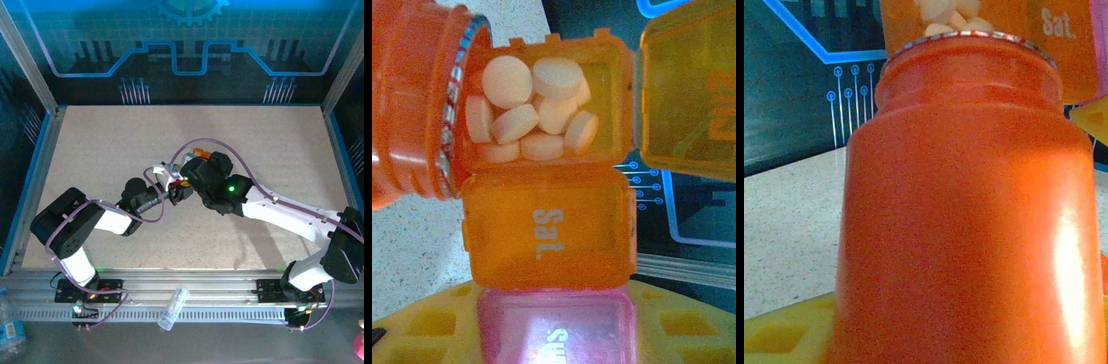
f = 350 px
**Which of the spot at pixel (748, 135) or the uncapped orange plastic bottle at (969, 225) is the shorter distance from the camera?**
Checking the spot at pixel (748, 135) against the uncapped orange plastic bottle at (969, 225), the one with less depth is the uncapped orange plastic bottle at (969, 225).

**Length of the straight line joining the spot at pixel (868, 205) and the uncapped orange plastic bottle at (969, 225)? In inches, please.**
In the real scene, the spot at pixel (868, 205) and the uncapped orange plastic bottle at (969, 225) are separated by 0.7 in, point to point.

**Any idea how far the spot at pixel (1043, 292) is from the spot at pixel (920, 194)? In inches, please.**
The spot at pixel (920, 194) lies at a distance from the spot at pixel (1043, 292) of about 0.9 in.

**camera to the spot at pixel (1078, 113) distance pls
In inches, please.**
The distance from the camera to the spot at pixel (1078, 113) is 4.3 in.

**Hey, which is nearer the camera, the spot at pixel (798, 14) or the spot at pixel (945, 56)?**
Comparing how far the spot at pixel (798, 14) and the spot at pixel (945, 56) are from the camera, the nearer is the spot at pixel (945, 56).

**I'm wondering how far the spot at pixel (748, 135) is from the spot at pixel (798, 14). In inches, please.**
The real-world distance between the spot at pixel (798, 14) and the spot at pixel (748, 135) is approximately 7.6 in.

